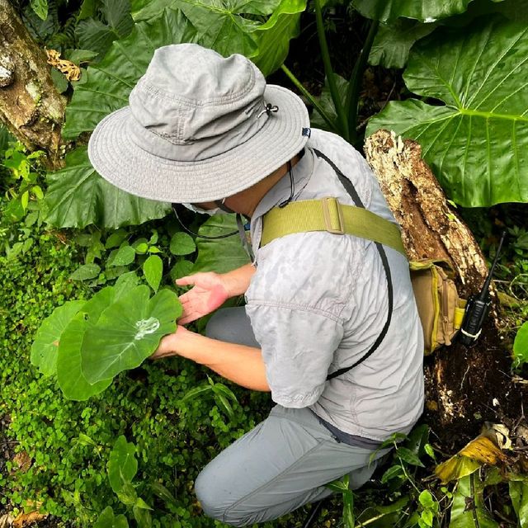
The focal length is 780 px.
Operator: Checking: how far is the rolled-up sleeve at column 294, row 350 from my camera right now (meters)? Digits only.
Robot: 1.23
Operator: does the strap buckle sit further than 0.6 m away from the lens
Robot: yes
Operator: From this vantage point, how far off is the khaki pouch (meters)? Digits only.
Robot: 1.42
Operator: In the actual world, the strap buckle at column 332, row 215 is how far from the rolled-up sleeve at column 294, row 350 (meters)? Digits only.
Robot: 0.22
